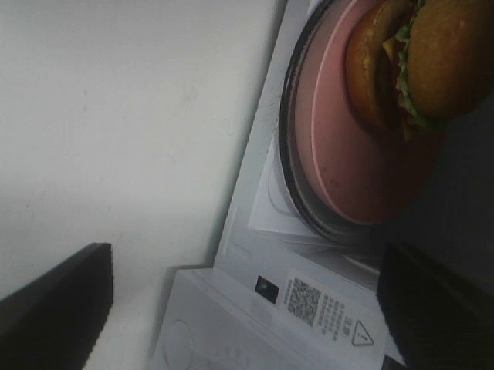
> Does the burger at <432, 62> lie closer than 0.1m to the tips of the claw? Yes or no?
no
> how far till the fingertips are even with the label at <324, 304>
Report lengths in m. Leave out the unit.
0.061
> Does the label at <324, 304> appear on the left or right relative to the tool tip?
right
